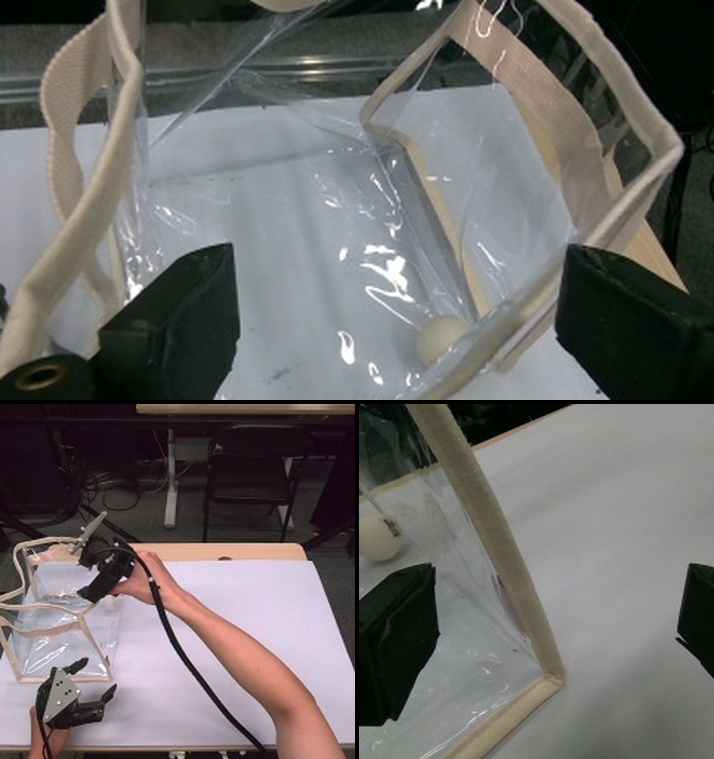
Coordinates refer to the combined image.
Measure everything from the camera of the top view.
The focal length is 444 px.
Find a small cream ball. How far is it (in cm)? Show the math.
Location: (440, 338)
Edge pixels: (426, 323), (448, 347)
Apparent size = sqrt((448 - 426)**2 + (347 - 323)**2) = 33 px
Actual size ~ 2.3 cm
Depth = focal length * actual size / apparent size = 444 * 2.3 / 33 = 30.9 cm
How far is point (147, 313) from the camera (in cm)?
6.7
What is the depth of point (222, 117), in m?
0.372
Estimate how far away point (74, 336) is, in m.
0.283
